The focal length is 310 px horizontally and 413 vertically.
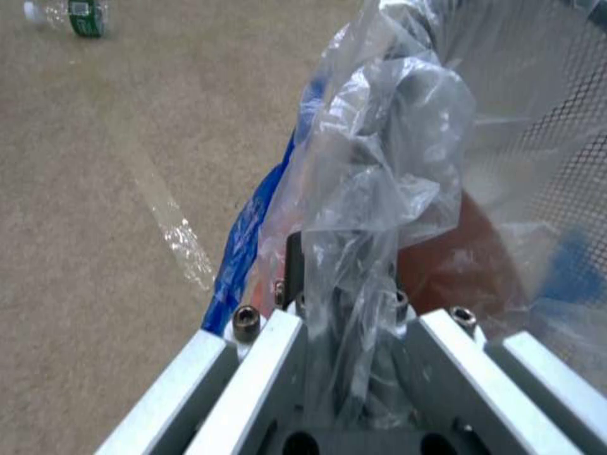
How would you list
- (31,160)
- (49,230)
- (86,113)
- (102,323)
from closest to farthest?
(102,323)
(49,230)
(31,160)
(86,113)

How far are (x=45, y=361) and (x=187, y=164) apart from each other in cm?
32.0

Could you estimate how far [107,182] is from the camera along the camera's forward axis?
1.776 ft

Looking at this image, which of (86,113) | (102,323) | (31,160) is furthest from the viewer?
(86,113)

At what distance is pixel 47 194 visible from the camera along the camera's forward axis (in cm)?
50.5

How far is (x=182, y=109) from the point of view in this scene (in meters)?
0.675

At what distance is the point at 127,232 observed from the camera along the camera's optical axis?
1.635 feet

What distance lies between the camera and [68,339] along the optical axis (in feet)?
1.321

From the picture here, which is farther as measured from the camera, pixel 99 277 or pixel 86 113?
pixel 86 113

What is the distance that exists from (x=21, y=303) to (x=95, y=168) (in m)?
0.209

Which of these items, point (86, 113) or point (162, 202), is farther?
point (86, 113)

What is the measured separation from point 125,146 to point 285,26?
23.46 inches

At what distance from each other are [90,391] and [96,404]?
16 millimetres

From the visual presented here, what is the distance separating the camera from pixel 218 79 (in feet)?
2.488

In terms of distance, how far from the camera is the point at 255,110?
72.1 centimetres

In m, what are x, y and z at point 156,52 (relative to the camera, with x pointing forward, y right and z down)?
(0.767, -0.373, -0.328)

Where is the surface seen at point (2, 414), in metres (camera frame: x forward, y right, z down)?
(0.351, -0.348, 0.161)

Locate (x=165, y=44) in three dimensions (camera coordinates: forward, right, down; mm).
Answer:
(795, -363, -356)

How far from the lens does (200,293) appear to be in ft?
1.538

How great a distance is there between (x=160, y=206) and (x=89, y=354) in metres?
0.206

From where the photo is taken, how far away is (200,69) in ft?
2.514

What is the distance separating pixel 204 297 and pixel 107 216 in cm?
20.3

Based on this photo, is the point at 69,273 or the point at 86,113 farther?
the point at 86,113
